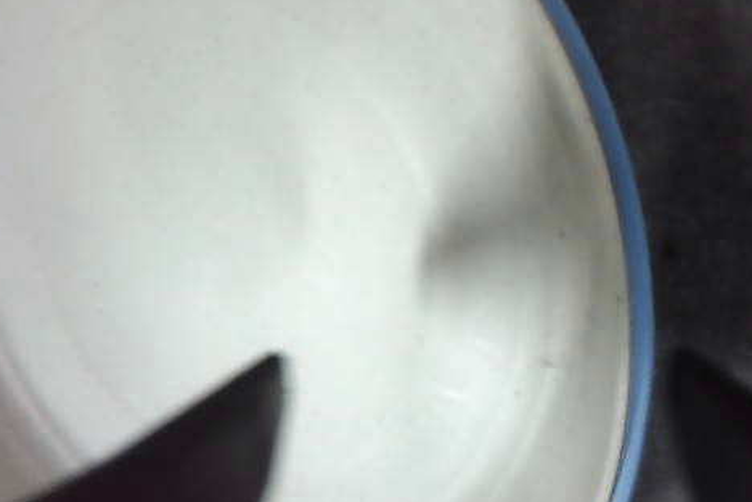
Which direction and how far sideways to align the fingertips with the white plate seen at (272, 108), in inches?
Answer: Close to 1.8 in left.
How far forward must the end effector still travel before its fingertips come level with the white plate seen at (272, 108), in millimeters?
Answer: About 49 mm along the axis.
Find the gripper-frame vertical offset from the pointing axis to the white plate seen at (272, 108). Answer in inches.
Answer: Move 1.3 in up.
